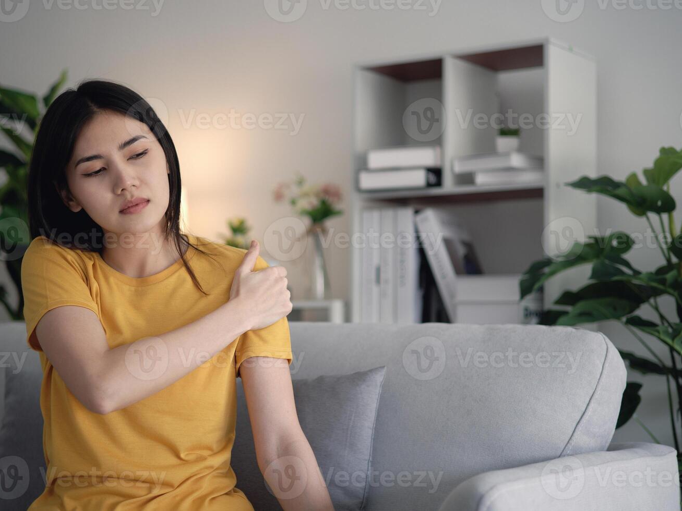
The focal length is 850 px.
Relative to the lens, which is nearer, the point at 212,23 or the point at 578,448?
the point at 578,448

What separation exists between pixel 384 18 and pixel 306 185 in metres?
0.69

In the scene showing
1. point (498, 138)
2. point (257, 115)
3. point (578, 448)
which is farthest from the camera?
point (257, 115)

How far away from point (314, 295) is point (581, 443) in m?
1.66

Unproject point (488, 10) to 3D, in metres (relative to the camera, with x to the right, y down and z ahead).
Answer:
(0.50, -0.84, 2.95)

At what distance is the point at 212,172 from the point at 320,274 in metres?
0.80

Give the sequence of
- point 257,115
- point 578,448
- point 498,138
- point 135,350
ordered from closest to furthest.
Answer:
point 135,350
point 578,448
point 498,138
point 257,115

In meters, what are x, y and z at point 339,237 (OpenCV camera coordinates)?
(-0.01, -0.07, 3.27)

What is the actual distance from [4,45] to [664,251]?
3137 mm

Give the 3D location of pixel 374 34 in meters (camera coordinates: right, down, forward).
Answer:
(0.13, -0.82, 3.18)

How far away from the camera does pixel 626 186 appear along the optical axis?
7.42ft

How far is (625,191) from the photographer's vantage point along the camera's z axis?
2189 millimetres

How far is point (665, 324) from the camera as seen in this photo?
8.52ft

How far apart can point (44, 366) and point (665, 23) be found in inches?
85.5

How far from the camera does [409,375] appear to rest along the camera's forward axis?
1630 mm

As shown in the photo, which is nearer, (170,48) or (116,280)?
(116,280)

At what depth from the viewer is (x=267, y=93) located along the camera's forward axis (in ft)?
11.2

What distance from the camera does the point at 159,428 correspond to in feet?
4.21

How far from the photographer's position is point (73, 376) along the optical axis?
1.21m

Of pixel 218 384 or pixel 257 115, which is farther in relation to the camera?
pixel 257 115

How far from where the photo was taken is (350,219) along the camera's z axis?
2772 mm

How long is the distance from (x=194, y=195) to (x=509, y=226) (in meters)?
1.36

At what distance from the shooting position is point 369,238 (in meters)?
2.77
